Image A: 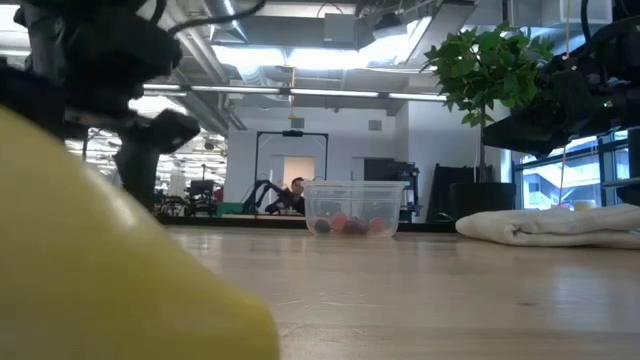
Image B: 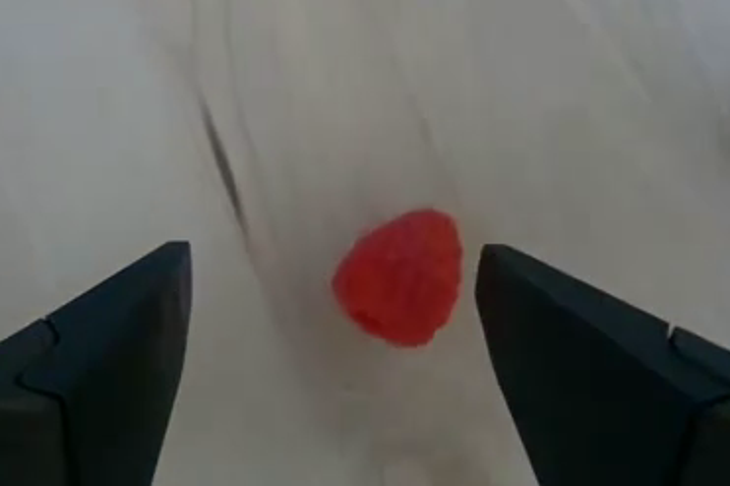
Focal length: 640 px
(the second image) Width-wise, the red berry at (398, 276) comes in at 1.2 inches.
